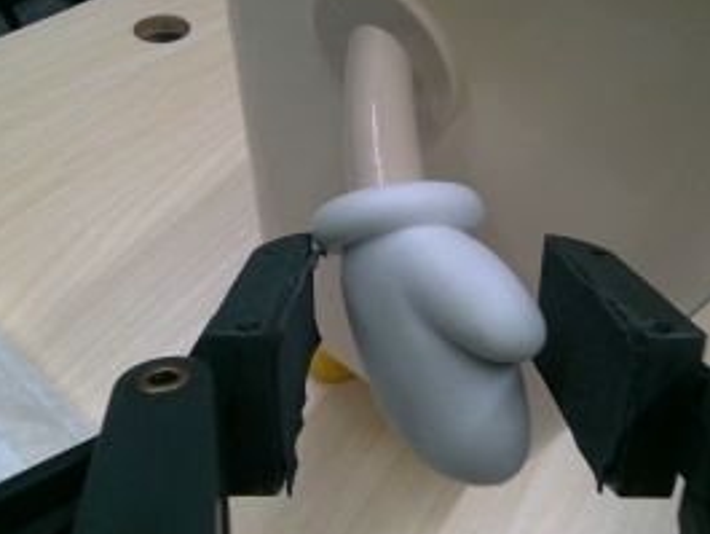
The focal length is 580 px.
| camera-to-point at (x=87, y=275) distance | 346mm |
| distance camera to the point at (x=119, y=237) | 365mm |
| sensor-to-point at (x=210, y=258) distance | 360mm |
